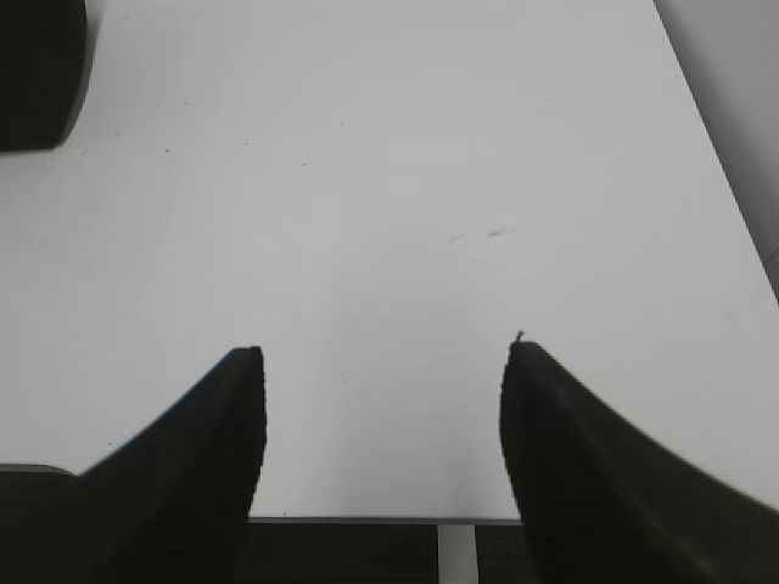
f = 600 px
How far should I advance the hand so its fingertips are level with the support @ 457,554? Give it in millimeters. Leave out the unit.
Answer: 121
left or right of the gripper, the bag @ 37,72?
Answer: left
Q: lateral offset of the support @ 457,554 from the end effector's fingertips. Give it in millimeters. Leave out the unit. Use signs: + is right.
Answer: 38
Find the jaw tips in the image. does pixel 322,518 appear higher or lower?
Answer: lower
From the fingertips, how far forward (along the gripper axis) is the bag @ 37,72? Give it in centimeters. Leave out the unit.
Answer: 31.5
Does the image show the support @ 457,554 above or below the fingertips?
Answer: below
